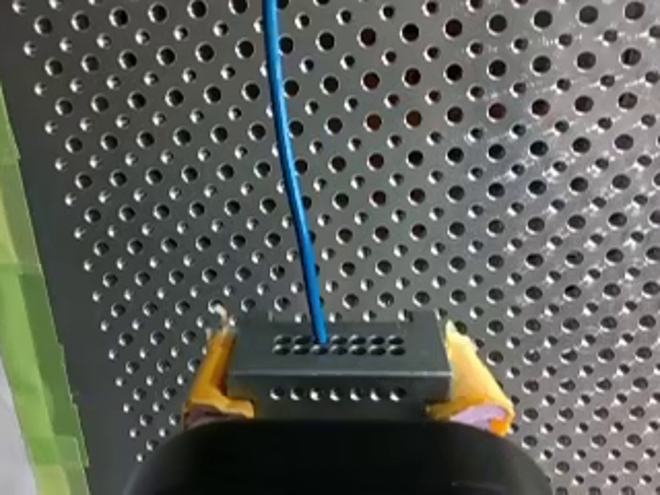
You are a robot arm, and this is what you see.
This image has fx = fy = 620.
From the camera, how far is point (x=448, y=252)? Round it. -> 34 centimeters
Would you say the black connector located at (x=341, y=361) sits under 5 centimeters away from the camera? Answer yes or no. -> No
Point (x=345, y=403) — depth? Round it. -> 11 centimeters
is the camera less than 16 centimeters away from point (x=34, y=304)
Answer yes or no. -> No
Tell me the distance from the viewpoint to point (x=97, y=227). Round it. -> 35 centimeters
